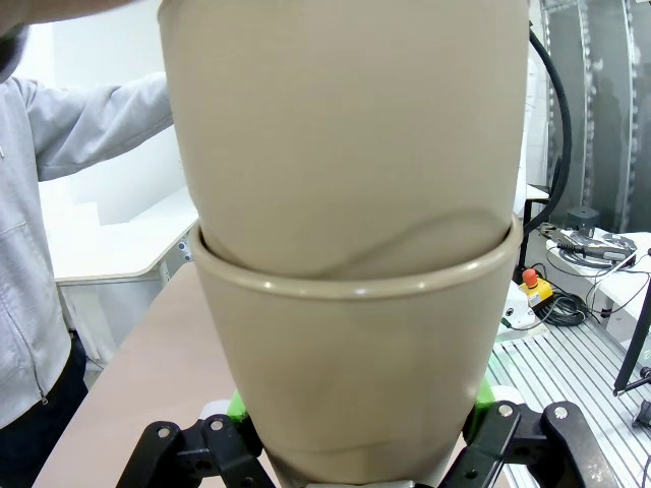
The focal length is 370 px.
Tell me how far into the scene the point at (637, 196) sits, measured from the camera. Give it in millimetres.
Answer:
2366 millimetres
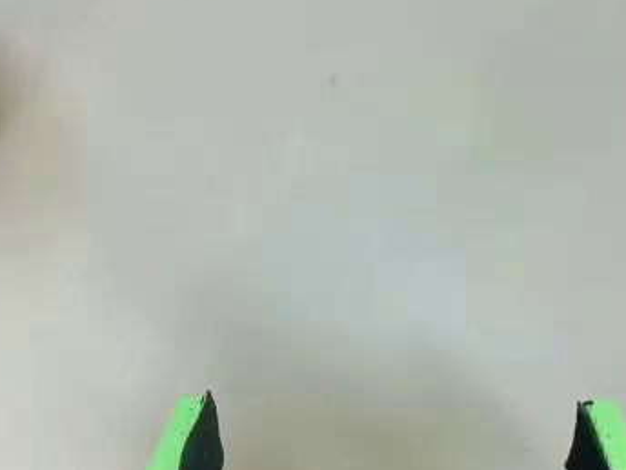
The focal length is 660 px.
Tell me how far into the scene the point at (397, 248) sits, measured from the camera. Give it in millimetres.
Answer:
262 millimetres
